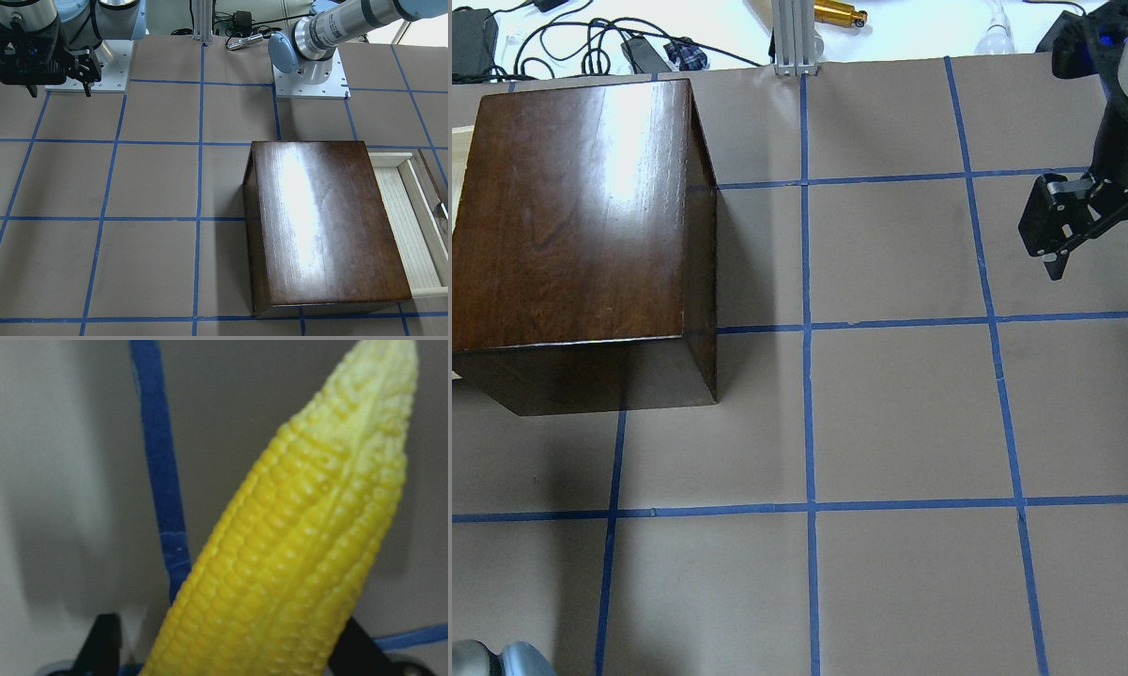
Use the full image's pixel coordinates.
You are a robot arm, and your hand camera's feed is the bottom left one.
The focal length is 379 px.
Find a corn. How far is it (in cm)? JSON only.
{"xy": [293, 536], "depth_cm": 10.2}
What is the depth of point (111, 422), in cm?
13.7
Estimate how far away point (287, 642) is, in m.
0.11
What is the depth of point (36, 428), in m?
0.14
